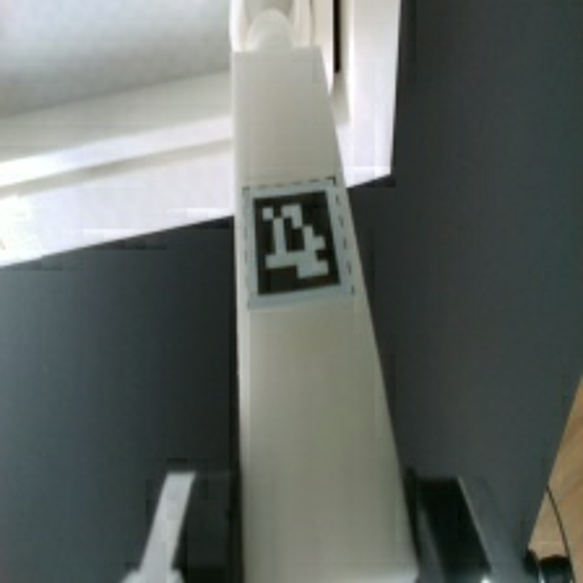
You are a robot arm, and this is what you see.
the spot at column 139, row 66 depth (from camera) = 20 cm
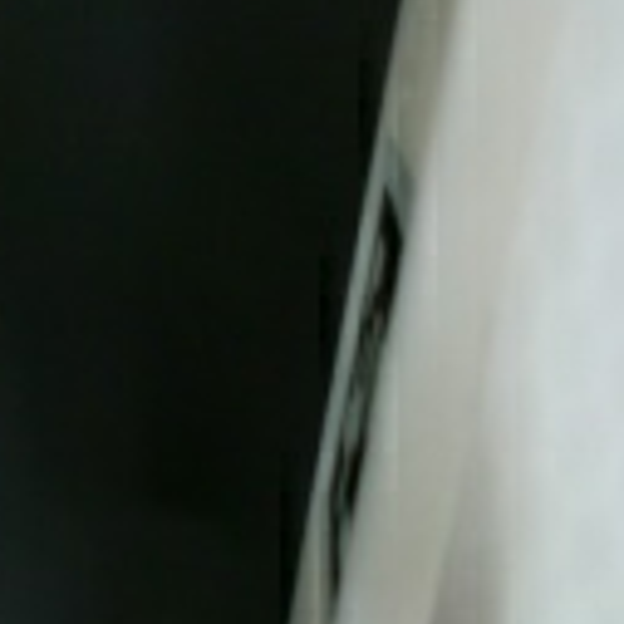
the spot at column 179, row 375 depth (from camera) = 9 cm
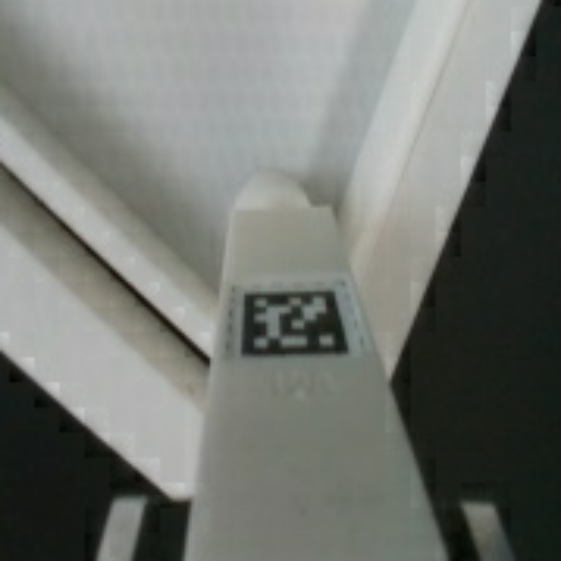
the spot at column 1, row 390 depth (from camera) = 18 cm
